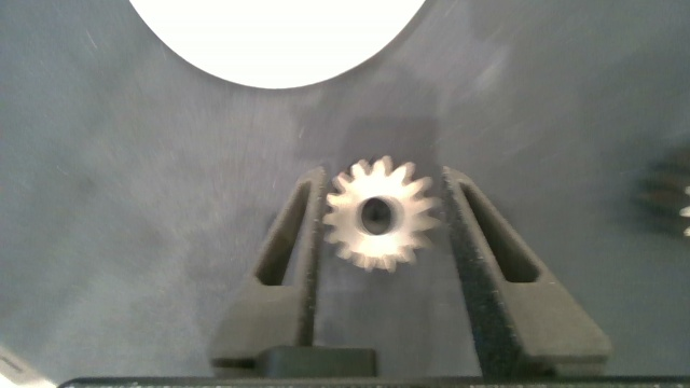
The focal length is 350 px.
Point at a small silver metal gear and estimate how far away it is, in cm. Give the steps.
Position in the image: (380, 220)
Endpoints: (381, 158), (381, 267)
Size in pixels = 267 - 158 = 109 px
Physical size ≈ 4.9 cm
Depth = focal length × physical size / size in pixels = 350 × 4.9 / 109 = 15.7 cm
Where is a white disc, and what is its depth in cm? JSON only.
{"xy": [270, 43], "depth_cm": 14.1}
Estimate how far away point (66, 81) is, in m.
0.156
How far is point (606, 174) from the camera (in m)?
0.144
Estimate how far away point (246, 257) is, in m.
0.167
